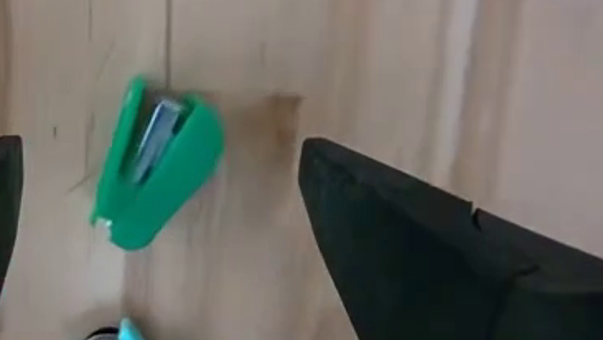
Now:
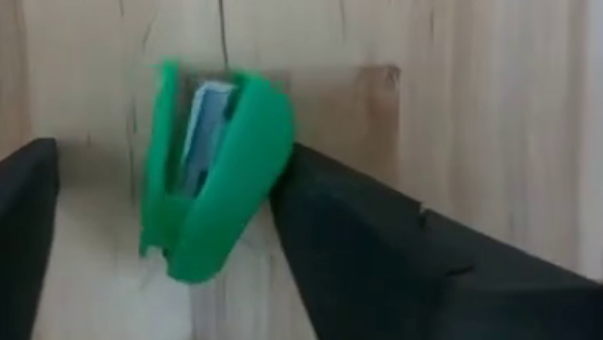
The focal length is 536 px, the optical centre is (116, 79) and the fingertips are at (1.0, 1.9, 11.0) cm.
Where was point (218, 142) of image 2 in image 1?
[165, 147]
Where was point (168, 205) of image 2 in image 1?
[118, 189]
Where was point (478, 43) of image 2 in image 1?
[364, 85]
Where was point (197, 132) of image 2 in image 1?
[150, 137]
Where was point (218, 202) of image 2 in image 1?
[157, 192]
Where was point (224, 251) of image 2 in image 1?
[155, 229]
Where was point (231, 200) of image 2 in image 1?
[168, 192]
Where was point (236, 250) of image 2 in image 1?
[164, 229]
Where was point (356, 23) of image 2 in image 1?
[273, 63]
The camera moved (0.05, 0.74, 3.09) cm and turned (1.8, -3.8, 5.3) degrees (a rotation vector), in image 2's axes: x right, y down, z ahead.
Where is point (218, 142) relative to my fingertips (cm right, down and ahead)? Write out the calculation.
Match in image 1: (165, 147)
Lens distortion: small
Corrected for the turn = (165, 147) rotated by (-1.8, 3.8, -5.3) degrees = (208, 158)
Parallax in y = 158 - 142 = 16 px
Pixels from centre = 158 - 79 = 79 px
Depth = (focal length · move down - pixels from centre · move ahead) / parallax = (536 · 0.74 - 79 · 3.09) / 16 = (396.64 - 244.11) / 16 = 152.53 / 16 = 9.5 cm
Right of the camera = (x - centre x) · depth / focal length = (218 - 116) · 9.5 / 536 = 1.8 cm
Down from the camera = (y - centre y) · depth / focal length = (142 - 79) · 9.5 / 536 = 1.1 cm
Offset = (right, down, depth) - fingertips = (1.8, 1.1, 9.5) - (1.0, 1.9, 11.0) = (0.8, -0.8, -1.5) cm
Between the fingers? maybe
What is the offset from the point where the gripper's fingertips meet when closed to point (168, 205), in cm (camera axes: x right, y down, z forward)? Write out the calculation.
Match in image 1: (118, 189)
Lens distortion: small
Corrected for the turn = (118, 189) rotated by (-1.8, 3.8, -5.3) degrees = (165, 205)
Parallax in x = 165 - 168 = -3 px, too small to triangulate
Estimated depth ≈ 10.3 cm
Right of the camera = (x - centre x) · depth / focal length = (168 - 116) · 10.3 / 536 = 1.0 cm
Down from the camera = (y - centre y) · depth / focal length = (205 - 79) · 10.3 / 536 = 2.4 cm
Offset = (right, down, depth) - fingertips = (1.0, 2.4, 10.3) - (1.0, 1.9, 11.0) = (0.0, 0.5, -0.7) cm
Between the fingers? yes
